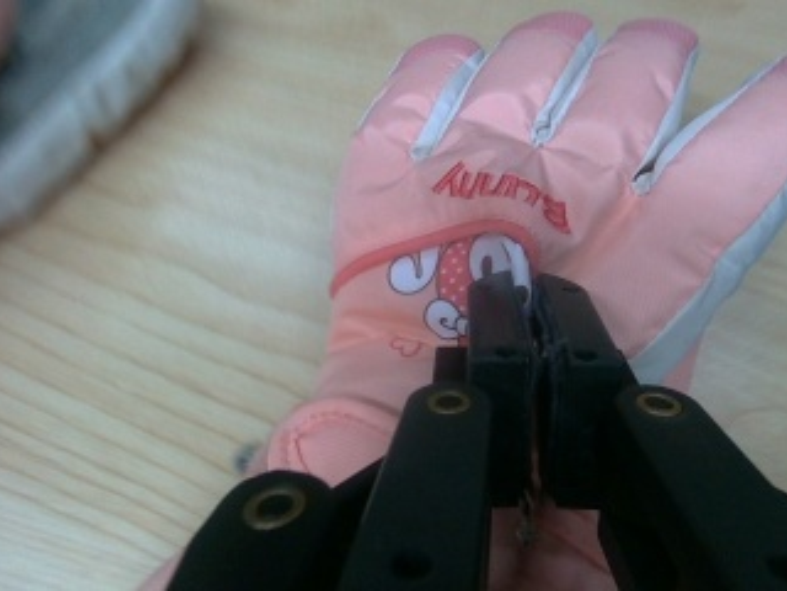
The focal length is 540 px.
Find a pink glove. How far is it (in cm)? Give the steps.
Location: (529, 168)
Endpoints: (336, 205), (709, 314)
Size in pixels = √((709 − 336)² + (314 − 205)²) = 389 px
True size ≈ 9.8 cm
Distance = focal length × true size / size in pixels = 540 × 9.8 / 389 = 13.6 cm
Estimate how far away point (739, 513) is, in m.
0.052
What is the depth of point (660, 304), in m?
0.115
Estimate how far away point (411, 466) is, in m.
0.060
